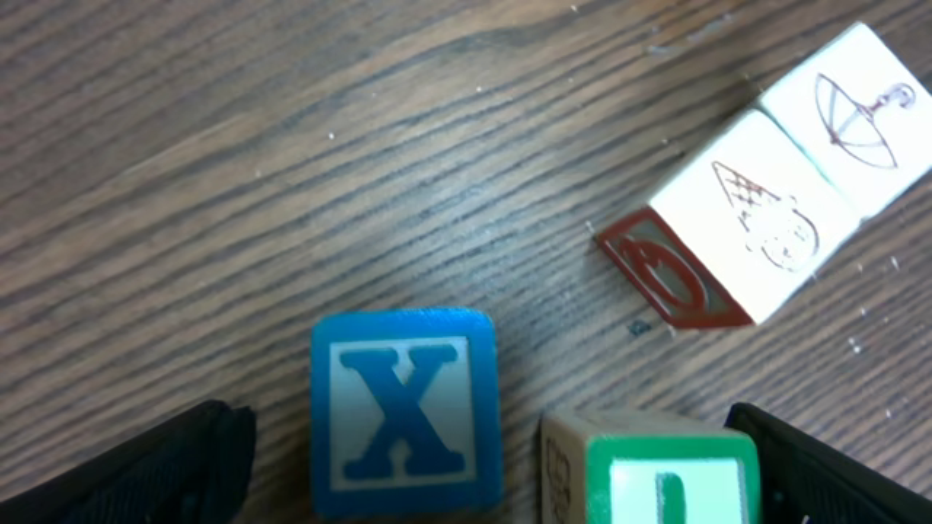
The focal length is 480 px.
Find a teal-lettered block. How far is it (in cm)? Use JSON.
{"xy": [405, 427], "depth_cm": 7.3}
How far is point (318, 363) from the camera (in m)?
0.073
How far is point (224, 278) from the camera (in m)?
0.104
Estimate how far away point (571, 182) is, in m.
0.114
